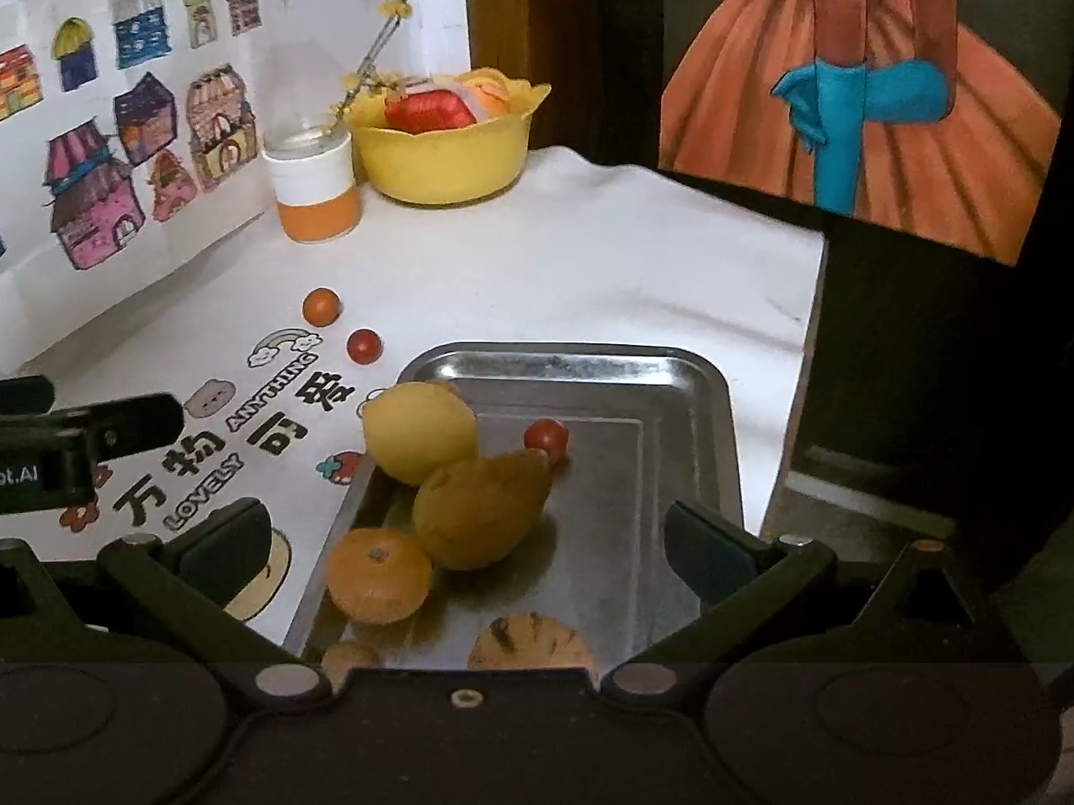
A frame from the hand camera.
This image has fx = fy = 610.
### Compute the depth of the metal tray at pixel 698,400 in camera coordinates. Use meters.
0.354 meters.

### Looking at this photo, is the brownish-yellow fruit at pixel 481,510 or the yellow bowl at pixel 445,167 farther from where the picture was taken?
The yellow bowl.

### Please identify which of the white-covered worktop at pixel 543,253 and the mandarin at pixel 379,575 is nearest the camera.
The mandarin.

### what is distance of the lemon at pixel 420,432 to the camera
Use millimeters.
309 millimeters.

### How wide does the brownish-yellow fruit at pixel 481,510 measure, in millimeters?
64 millimeters.

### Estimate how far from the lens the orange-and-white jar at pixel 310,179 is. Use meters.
0.523 meters.

